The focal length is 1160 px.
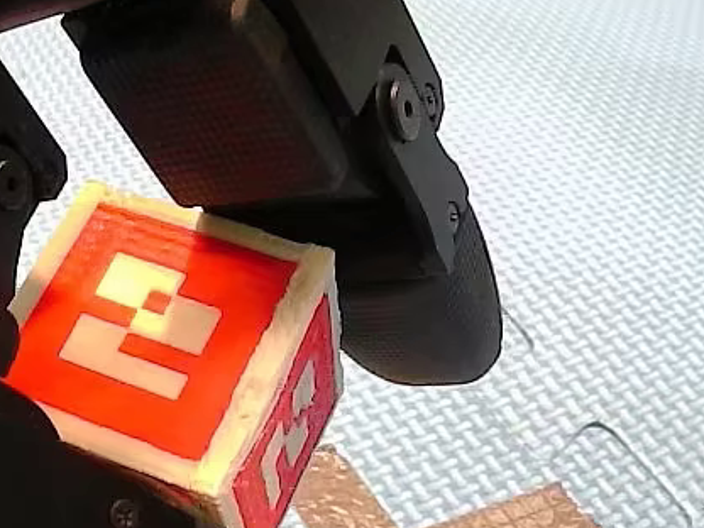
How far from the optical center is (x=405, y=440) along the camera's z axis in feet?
0.726

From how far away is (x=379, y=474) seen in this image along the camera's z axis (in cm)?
21.4

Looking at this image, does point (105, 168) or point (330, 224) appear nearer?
point (330, 224)

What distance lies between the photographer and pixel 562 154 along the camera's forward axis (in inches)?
12.05

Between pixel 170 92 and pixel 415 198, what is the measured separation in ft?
0.099

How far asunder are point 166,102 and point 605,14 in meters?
0.303

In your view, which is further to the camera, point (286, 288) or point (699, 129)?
point (699, 129)

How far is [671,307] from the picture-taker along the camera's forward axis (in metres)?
0.256

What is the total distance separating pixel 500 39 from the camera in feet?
1.199

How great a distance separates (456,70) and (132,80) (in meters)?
0.241

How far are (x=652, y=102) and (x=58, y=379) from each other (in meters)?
0.257

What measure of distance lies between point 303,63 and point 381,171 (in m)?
0.017

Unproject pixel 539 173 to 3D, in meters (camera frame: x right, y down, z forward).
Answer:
(0.049, -0.024, 0.299)

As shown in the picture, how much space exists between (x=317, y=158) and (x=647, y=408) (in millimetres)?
135

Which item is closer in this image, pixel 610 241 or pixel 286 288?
pixel 286 288

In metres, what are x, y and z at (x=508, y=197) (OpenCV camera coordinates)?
(0.039, -0.017, 0.289)

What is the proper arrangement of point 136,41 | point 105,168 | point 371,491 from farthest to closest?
1. point 105,168
2. point 371,491
3. point 136,41

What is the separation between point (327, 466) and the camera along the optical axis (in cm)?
21.6

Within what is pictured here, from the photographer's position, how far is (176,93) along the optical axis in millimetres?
114

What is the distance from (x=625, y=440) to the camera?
222 mm

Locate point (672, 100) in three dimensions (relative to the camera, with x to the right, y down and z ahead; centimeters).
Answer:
(9.8, -5.0, 33.6)

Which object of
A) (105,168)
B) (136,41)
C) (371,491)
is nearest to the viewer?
(136,41)

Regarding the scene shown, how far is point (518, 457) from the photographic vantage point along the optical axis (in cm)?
21.8
